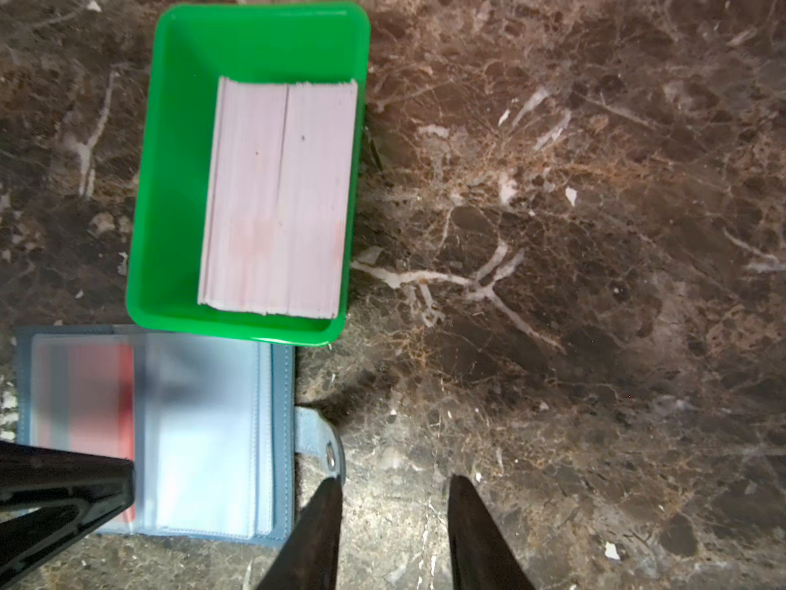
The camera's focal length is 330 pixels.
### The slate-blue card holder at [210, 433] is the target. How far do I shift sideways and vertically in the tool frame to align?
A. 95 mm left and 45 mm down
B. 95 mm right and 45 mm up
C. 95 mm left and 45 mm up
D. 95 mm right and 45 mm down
A

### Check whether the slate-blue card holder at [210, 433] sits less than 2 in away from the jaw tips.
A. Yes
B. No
B

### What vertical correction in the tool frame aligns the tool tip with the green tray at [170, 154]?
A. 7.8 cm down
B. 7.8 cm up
B

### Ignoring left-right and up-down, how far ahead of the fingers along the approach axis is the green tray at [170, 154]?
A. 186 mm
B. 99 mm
B

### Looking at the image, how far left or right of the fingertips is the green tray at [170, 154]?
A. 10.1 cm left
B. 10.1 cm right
A

